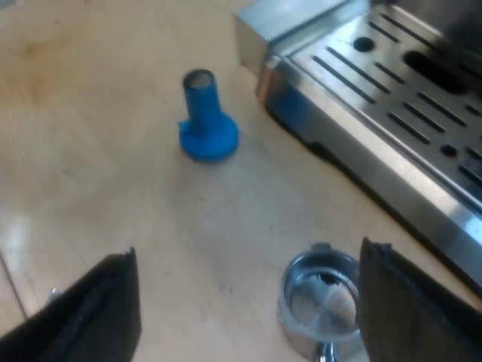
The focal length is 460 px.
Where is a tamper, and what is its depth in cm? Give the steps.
Position in the image: (205, 121)
Edge pixels: (208, 70), (208, 162)
Span in pixels = 162 - 70 = 92 px
Real span ≈ 7.7 cm
Distance = focal length * real span / span in pixels = 460 * 7.7 / 92 = 38.5 cm
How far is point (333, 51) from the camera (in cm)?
36.5
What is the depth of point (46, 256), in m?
0.35
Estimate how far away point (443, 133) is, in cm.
31.5
